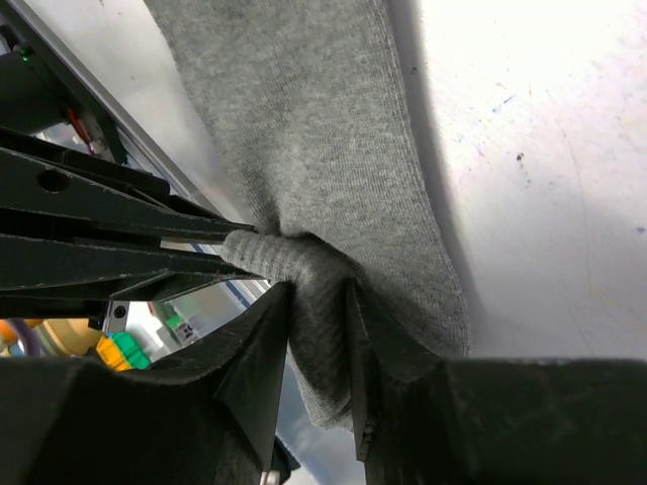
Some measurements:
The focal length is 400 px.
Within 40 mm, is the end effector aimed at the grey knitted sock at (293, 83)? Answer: no
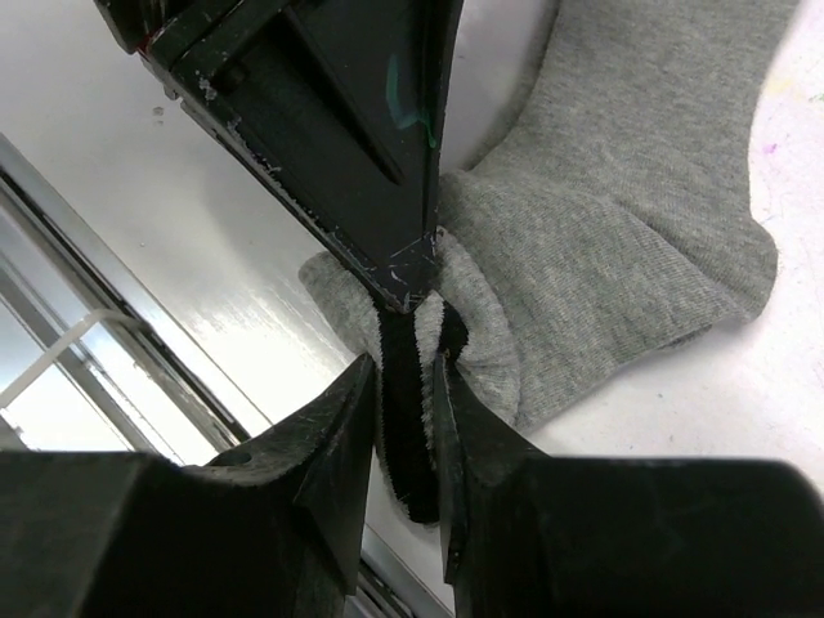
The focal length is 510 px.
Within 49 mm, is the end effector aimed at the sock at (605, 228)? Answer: no
